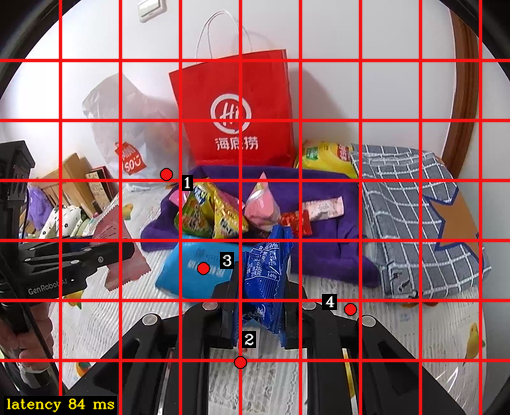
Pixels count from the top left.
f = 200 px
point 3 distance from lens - 0.22 m
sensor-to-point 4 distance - 0.21 m
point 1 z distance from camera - 0.44 m
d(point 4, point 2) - 0.15 m
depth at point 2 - 0.18 m
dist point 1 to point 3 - 0.32 m
